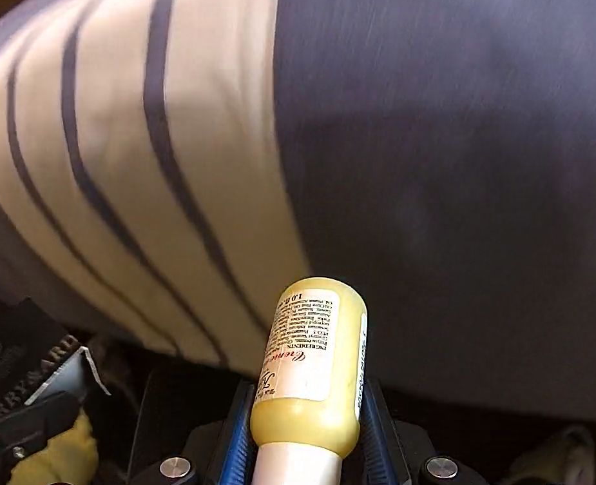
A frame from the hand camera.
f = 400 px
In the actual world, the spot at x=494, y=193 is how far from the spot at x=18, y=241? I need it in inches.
11.1
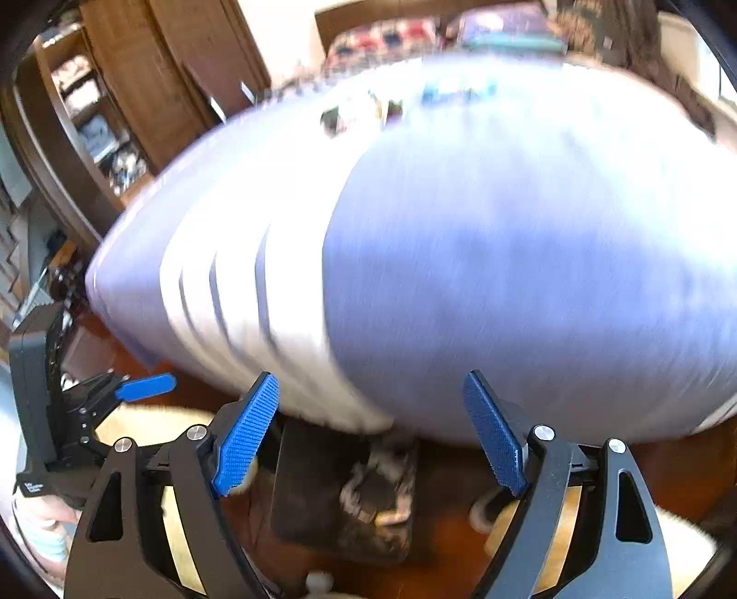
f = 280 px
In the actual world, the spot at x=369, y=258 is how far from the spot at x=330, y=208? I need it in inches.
2.0
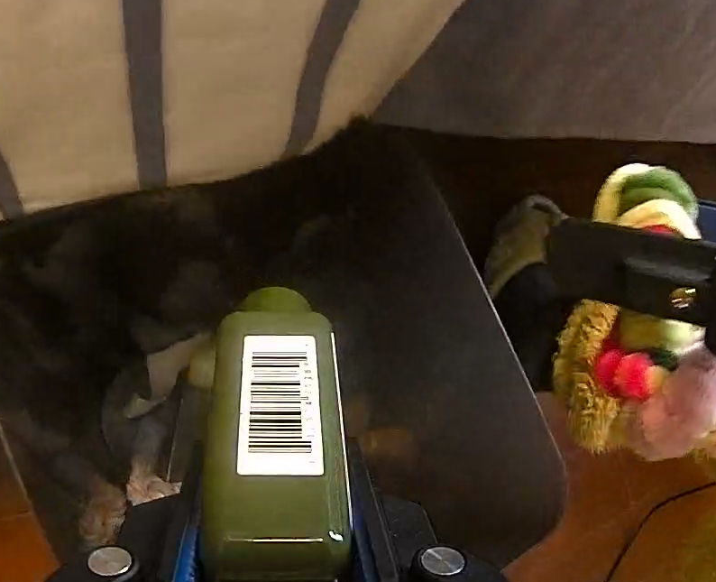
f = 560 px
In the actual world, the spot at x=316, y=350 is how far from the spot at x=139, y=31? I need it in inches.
3.5
